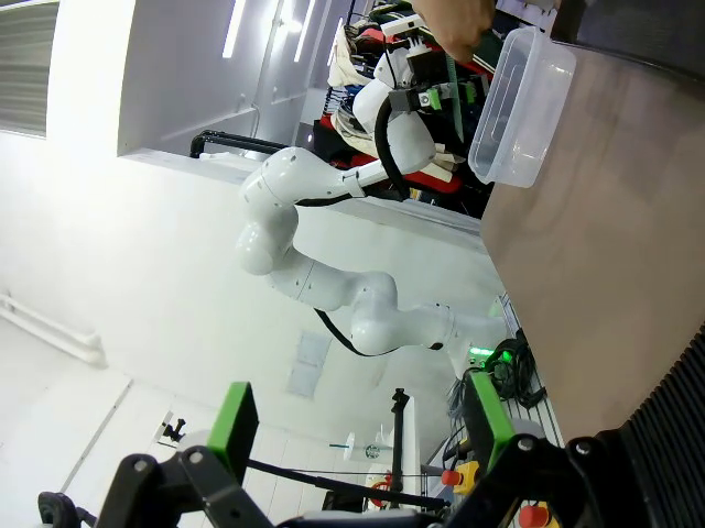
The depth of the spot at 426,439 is 2.75 m.
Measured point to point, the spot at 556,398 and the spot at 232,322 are 2.19 m apart.
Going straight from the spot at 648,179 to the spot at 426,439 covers 2.74 m.
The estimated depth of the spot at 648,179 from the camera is 0.37 m.
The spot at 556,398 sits 0.47 m from the camera.
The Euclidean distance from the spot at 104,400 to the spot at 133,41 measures 2.51 m.
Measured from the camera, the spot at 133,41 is 1.64 m away.
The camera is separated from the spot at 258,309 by 2.33 m.
